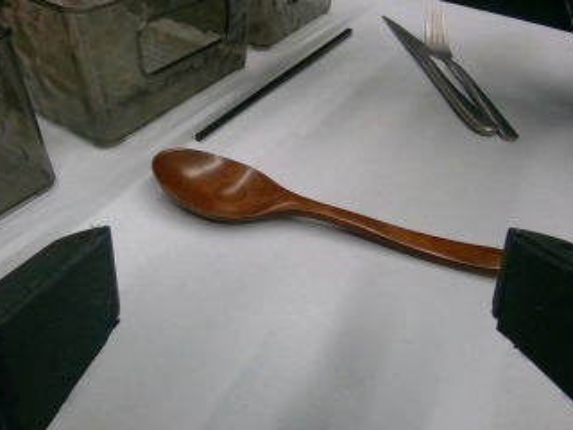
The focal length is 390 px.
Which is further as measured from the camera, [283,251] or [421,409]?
[283,251]

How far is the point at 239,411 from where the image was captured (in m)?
0.14

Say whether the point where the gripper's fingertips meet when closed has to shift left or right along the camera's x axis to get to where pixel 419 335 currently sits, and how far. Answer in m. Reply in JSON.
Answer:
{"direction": "right", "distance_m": 0.052}

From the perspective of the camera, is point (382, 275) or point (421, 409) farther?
point (382, 275)

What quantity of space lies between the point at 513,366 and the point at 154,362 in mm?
145

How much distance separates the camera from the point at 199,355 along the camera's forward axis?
0.486 ft

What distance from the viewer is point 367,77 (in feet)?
1.09

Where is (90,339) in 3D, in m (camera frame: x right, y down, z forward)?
(-0.040, 0.025, 0.077)

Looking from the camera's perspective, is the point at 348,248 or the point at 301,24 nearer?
the point at 348,248

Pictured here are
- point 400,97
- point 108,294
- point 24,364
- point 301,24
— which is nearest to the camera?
point 24,364

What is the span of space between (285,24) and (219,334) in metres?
0.30

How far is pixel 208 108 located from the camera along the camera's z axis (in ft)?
0.88

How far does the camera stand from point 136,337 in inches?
5.88

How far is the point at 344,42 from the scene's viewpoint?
0.38 metres

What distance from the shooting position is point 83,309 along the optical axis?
2.86 inches

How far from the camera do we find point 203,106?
0.877 ft

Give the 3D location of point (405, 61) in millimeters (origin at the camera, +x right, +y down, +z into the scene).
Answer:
(110, -142, 364)

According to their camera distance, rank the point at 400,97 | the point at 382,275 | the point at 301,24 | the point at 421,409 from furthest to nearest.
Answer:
the point at 301,24
the point at 400,97
the point at 382,275
the point at 421,409

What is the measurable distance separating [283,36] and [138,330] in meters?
0.30

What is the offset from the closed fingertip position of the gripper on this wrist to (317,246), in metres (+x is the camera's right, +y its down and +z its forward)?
(0.011, 0.008, 0.081)

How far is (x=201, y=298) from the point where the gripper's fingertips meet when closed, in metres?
0.07

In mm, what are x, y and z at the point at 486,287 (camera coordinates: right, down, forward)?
(96, 35, 191)

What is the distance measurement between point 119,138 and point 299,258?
13.0 centimetres

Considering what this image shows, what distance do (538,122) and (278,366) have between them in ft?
0.96

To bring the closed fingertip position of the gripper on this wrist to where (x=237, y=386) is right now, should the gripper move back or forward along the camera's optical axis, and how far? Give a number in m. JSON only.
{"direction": "forward", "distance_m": 0.029}

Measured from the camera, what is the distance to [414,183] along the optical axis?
0.788 feet

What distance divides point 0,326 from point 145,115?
20.4cm
